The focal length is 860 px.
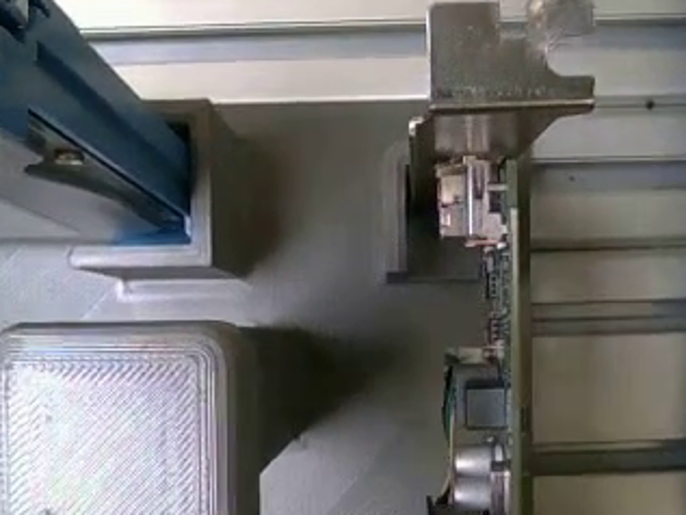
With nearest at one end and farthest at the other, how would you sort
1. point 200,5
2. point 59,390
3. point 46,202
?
point 59,390
point 46,202
point 200,5

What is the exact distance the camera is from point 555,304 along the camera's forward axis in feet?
0.775

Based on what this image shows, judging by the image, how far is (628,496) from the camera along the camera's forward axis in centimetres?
22.9

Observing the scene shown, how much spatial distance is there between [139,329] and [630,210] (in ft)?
0.578

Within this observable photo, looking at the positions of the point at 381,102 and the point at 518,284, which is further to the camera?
the point at 381,102

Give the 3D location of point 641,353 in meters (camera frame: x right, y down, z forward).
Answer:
(0.084, 0.027, 0.233)

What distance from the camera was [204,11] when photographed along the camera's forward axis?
25.1 cm

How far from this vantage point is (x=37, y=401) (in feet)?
0.308

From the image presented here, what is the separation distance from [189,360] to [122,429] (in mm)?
10

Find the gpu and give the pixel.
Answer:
[496,360]

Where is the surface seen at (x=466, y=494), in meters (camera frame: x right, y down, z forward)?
(0.022, 0.042, 0.147)

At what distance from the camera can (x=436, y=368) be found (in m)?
0.233

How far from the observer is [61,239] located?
22.9 cm

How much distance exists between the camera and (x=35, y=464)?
9.3 cm

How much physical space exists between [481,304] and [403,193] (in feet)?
0.169

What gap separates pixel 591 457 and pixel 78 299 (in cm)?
14.9

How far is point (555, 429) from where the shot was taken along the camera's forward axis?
0.764 feet

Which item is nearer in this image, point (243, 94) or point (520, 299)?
point (520, 299)
